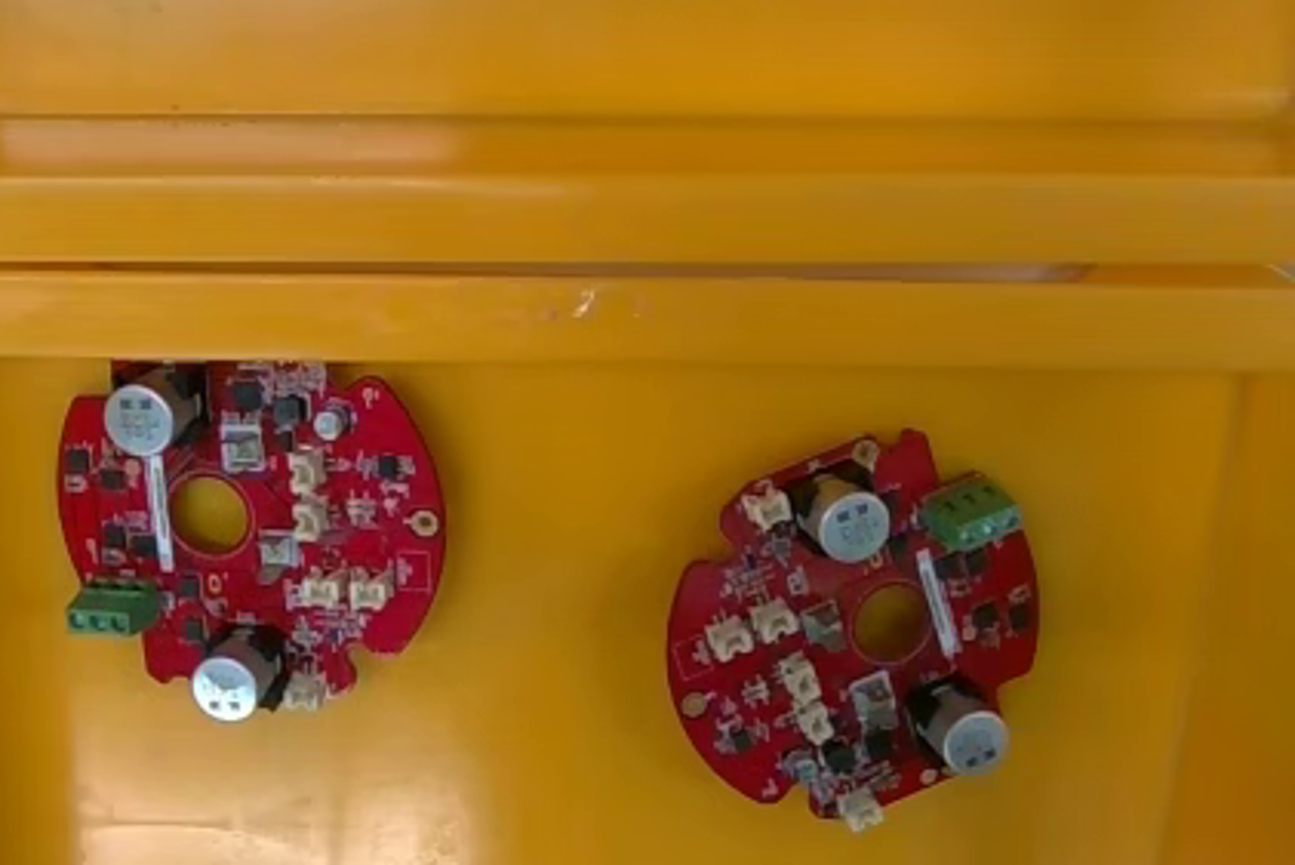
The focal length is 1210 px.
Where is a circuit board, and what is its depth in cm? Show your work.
Pixel: (773, 666)
Edges: (733, 784), (958, 479)
Span in pixels = sqrt((958 - 733)**2 + (784 - 479)**2) = 379 px
Real span ~ 8.8 cm
Depth = focal length * real span / span in pixels = 1210 * 8.8 / 379 = 28.1 cm
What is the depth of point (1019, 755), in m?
0.299
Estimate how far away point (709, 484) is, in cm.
27.9
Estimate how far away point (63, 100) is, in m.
0.258
